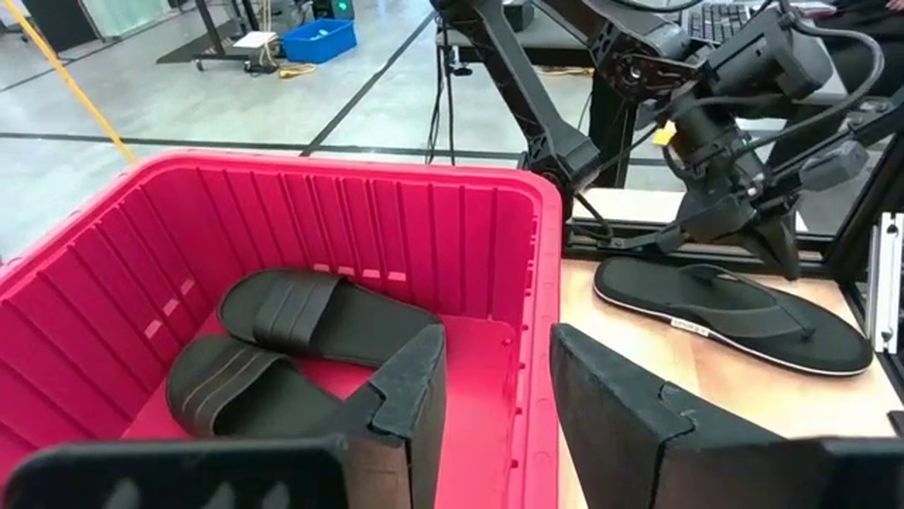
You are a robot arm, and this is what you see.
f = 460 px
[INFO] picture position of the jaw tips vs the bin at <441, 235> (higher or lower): lower
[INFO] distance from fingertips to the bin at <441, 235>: 381 mm
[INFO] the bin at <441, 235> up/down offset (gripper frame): 88 mm down
